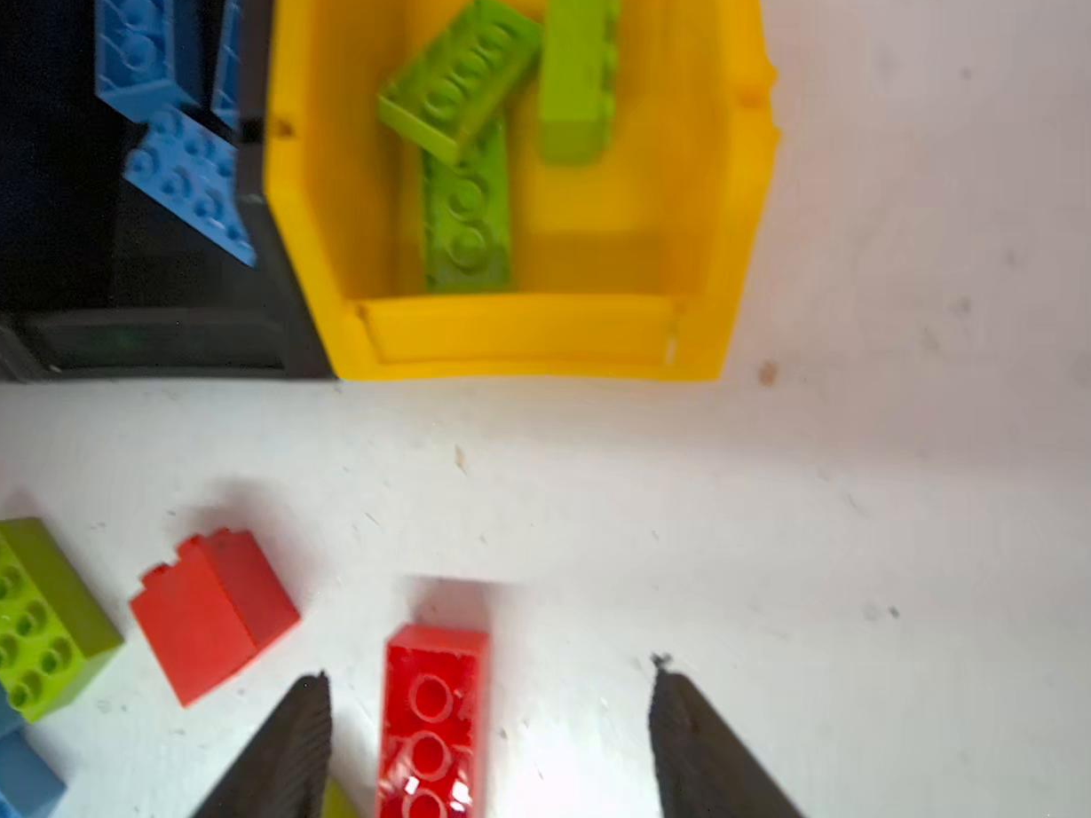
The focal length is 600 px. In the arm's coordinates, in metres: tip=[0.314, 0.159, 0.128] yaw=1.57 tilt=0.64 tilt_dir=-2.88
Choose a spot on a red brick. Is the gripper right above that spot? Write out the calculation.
Red brick: pixel (430, 751)
Where the gripper would land: (540, 574)
Offset right in the image ≈ -0.033 m
Offset up in the image ≈ -0.048 m
Image right, in the arm's axes = (cos(yaw), sin(yaw)) = (cos(1.57), sin(1.57)) = (0.001, 1.000)
Image up, in the arm's axes = (-sin(yaw), cos(yaw)) = (-1.000, 0.001)
Move = offset right · image right + offset up · image up = -0.033 · (0.001, 1.000) + (-0.048) · (-1.000, 0.001) = (0.048, -0.033) m
New position = tip + move = (0.314, 0.159) + (0.048, -0.033) = (0.362, 0.126) m
Distance to move = √(0.048² + (-0.033)²) = 0.058 m
Lined up (within 0.02 m)? 0.058 ≥ 0.02, so no
